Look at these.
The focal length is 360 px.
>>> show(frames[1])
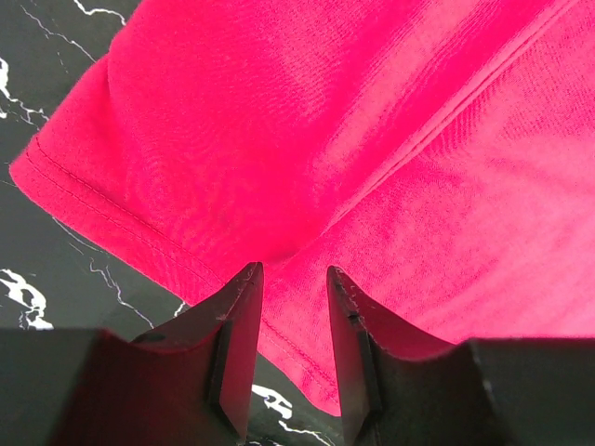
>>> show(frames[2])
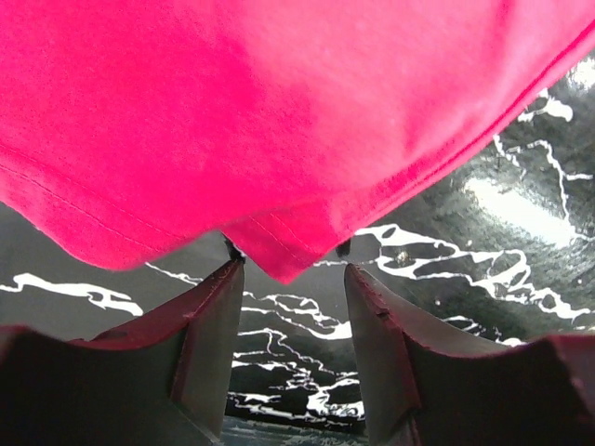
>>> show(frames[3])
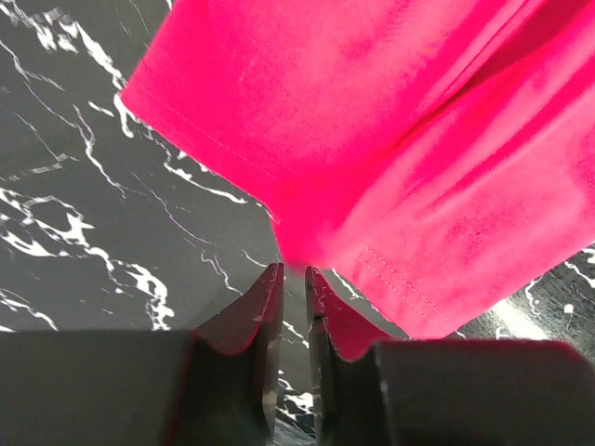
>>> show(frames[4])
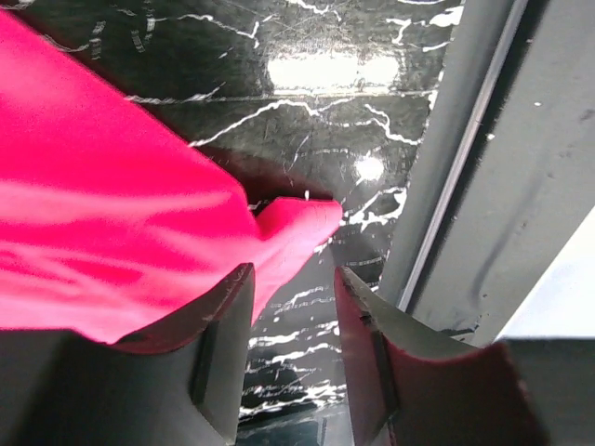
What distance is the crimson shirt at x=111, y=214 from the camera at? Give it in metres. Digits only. 0.164
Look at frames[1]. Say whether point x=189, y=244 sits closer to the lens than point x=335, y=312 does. no
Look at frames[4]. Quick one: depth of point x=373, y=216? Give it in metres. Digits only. 0.232
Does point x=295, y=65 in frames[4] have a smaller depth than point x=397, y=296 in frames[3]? yes
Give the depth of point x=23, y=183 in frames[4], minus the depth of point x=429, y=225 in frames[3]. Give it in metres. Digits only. -0.029
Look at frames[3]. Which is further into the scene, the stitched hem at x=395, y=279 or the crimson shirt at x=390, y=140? stitched hem
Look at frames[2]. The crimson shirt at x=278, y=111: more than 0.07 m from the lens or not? yes
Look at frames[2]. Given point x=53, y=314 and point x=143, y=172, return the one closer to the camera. point x=143, y=172
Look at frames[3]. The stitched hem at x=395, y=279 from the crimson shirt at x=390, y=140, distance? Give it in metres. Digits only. 0.073
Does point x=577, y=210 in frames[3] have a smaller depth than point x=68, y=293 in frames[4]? yes
